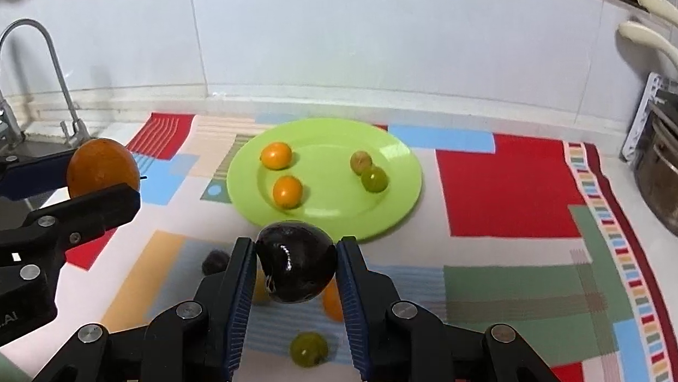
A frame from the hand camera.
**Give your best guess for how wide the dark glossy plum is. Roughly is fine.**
0.03 m.

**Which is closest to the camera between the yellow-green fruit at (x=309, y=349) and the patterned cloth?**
The yellow-green fruit.

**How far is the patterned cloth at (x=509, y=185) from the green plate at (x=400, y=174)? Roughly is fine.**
0.15 m.

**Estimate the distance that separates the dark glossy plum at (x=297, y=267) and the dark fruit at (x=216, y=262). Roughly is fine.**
0.19 m.

